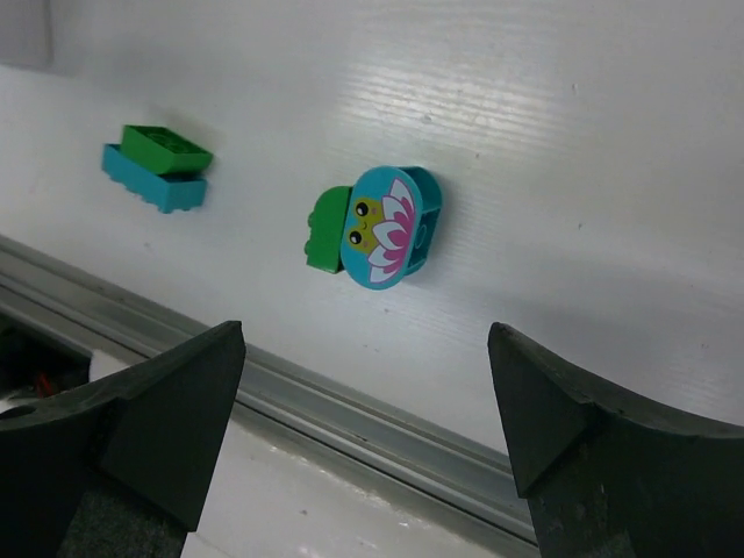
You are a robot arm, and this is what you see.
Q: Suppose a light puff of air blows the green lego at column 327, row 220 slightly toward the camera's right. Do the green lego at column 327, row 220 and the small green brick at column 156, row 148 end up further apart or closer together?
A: further apart
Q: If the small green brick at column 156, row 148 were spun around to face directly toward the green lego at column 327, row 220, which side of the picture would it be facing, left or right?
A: right
